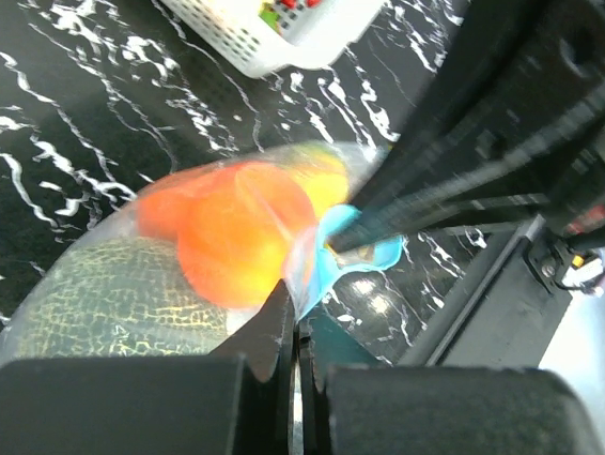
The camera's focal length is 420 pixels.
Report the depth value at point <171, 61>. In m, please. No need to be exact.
0.37 meters
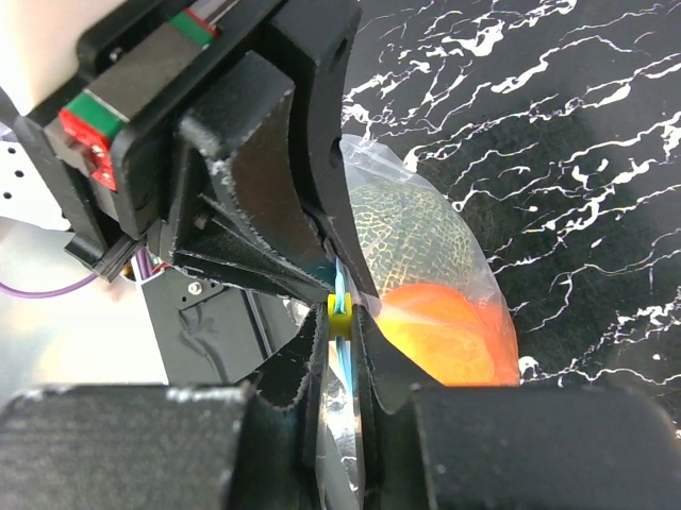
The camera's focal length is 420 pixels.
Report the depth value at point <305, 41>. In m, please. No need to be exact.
0.08 meters
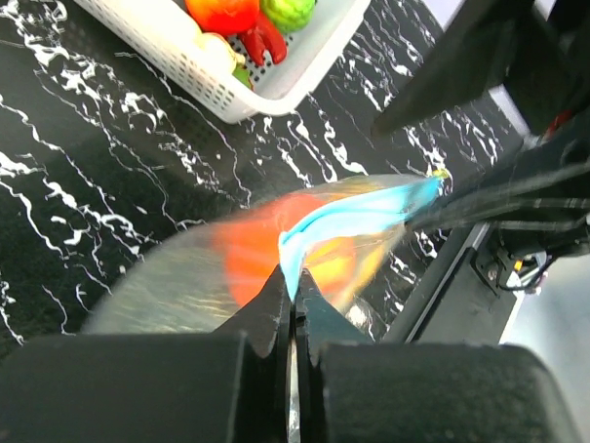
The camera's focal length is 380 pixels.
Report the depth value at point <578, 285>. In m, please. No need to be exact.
0.69 meters
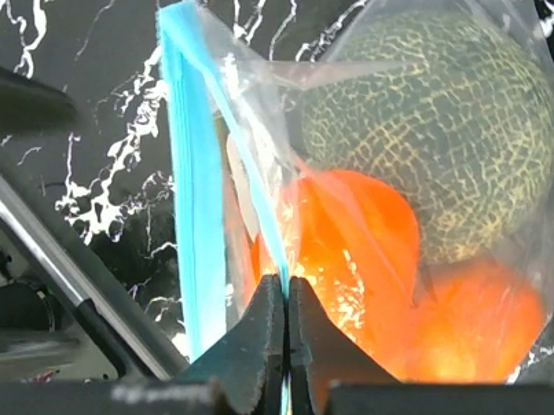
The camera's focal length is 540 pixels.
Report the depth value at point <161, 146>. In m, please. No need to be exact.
0.41 meters
